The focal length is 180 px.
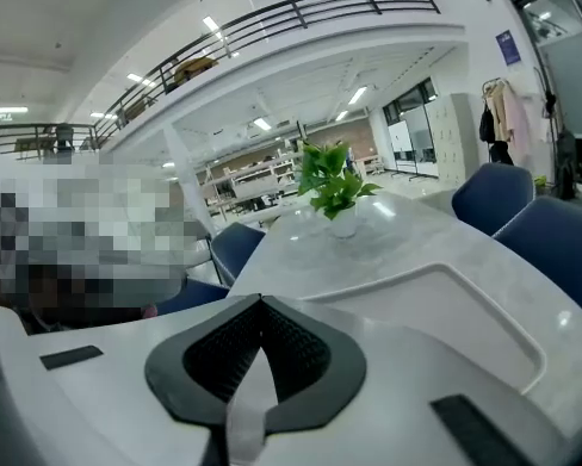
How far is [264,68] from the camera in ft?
6.107

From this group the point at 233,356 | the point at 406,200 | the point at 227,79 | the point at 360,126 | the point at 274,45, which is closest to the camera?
the point at 233,356

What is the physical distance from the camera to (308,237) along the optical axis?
684 mm

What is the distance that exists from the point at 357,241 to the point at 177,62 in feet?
13.033

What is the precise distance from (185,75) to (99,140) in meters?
2.787

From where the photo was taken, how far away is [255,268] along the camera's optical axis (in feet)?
1.853

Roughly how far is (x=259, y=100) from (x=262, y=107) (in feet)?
1.209

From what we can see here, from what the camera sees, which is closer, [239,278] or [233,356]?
[233,356]

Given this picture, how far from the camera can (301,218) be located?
92.0 centimetres

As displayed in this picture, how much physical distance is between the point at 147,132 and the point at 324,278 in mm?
3674

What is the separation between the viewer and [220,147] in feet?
7.754

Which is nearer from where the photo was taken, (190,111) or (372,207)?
(372,207)

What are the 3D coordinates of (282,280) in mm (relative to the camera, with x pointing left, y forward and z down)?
(22, 468, 125)

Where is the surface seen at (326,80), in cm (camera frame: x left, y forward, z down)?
(-84.8, 293.5, -307.9)

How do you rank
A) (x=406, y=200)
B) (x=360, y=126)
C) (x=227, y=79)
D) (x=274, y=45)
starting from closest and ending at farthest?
(x=406, y=200)
(x=274, y=45)
(x=227, y=79)
(x=360, y=126)

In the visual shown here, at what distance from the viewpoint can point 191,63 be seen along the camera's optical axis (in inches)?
77.77

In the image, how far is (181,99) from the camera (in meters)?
2.012

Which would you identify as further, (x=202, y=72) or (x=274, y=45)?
(x=202, y=72)

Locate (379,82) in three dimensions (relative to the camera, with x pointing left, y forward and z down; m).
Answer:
(-2.566, 3.681, -3.867)

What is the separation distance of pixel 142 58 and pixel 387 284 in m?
6.979

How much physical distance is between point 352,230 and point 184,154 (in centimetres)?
299.4

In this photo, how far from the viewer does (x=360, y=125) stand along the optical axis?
5540 mm

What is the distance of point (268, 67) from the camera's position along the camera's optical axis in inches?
72.99
